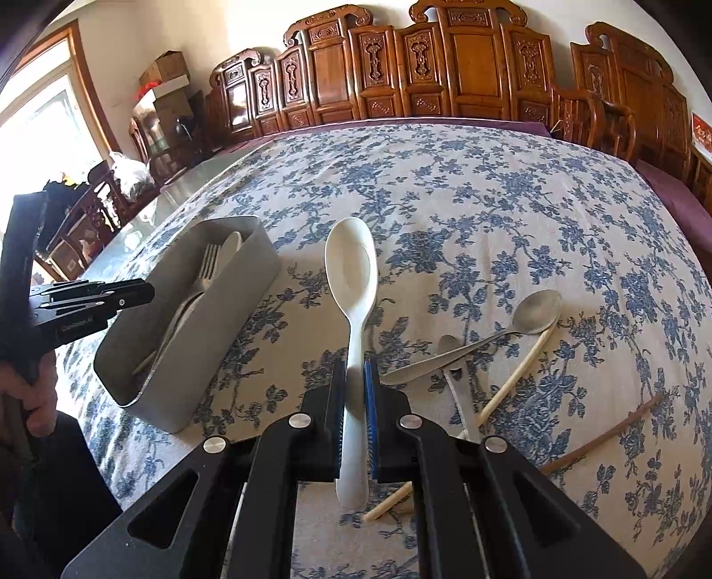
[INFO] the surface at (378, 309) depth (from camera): 0.209 m
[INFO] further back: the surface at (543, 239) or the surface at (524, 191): the surface at (524, 191)
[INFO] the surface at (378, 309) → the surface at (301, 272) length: 0.090 m
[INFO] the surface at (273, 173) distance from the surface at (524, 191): 0.441 m
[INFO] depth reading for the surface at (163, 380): 0.149 m
